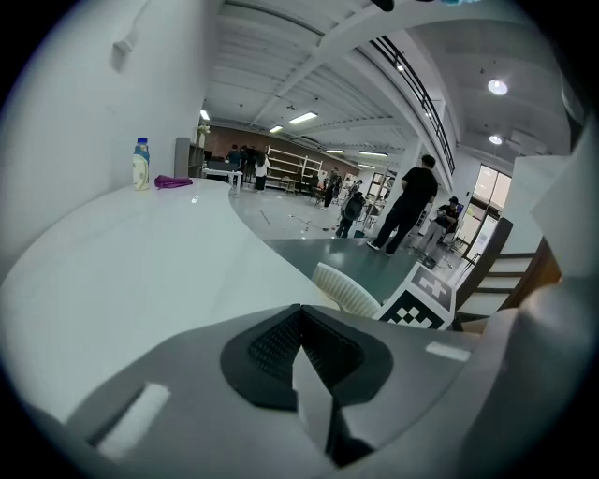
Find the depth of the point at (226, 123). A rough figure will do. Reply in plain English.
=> Approximately 14 feet.
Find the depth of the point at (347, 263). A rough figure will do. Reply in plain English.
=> Approximately 6 feet.
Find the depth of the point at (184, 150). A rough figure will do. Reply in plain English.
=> Approximately 3 feet.
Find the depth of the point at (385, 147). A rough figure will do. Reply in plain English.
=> Approximately 12 feet.
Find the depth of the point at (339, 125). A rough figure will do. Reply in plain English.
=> Approximately 11 feet.
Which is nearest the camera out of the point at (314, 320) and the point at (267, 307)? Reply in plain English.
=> Closer: the point at (314, 320)
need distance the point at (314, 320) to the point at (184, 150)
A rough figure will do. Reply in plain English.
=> Close to 5 feet.
